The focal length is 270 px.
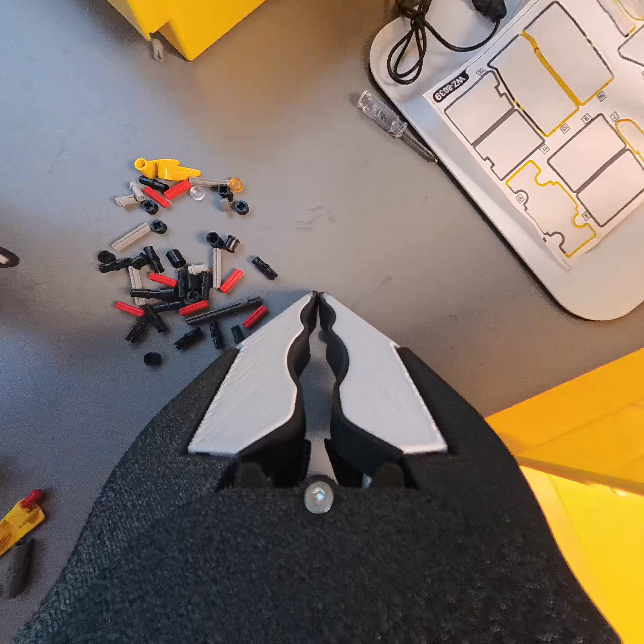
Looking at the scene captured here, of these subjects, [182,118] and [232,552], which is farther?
[182,118]

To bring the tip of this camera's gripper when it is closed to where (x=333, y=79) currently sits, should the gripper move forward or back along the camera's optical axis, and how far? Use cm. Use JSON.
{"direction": "forward", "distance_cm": 2.0}

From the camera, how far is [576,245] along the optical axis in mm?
157

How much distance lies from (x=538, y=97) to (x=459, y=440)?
0.20 m

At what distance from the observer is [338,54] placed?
0.572 feet

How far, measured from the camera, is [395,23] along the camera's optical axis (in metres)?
0.17

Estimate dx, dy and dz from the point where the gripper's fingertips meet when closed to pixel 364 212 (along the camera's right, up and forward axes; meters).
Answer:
(0.026, 0.052, 0.011)

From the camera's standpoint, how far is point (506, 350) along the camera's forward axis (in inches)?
6.15

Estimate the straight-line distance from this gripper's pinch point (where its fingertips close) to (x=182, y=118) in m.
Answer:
0.14

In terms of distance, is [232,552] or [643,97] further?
[643,97]

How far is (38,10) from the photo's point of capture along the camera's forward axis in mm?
174

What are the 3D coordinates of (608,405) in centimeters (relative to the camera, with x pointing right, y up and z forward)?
(11.6, -3.4, 10.9)

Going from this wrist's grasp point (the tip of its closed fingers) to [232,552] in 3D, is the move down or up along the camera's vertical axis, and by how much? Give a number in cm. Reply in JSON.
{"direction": "down", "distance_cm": 5.2}

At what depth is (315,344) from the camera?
0.510 feet

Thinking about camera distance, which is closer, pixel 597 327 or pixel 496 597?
pixel 496 597

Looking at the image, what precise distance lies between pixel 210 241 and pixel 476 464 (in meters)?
0.15

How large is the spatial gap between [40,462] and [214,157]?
0.650 ft

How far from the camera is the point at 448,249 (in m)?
0.16

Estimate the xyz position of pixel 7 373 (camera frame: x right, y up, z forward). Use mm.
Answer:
(-175, -29, 151)

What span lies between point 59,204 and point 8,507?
17.0 centimetres

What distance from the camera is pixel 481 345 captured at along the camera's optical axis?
0.513 feet

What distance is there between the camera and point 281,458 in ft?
0.23

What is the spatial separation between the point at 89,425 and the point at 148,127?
18.0 centimetres

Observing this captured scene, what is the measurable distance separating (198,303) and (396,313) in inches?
4.47

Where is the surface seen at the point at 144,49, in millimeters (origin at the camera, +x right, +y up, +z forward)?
(-114, 174, 173)
